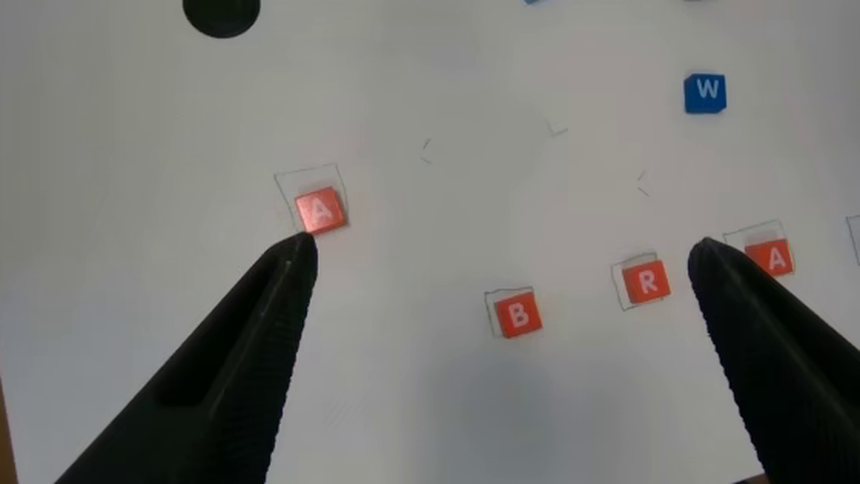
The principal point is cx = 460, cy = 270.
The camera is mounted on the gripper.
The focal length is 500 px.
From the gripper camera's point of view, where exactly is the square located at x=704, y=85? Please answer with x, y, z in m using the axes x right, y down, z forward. [0.207, -0.157, 0.419]
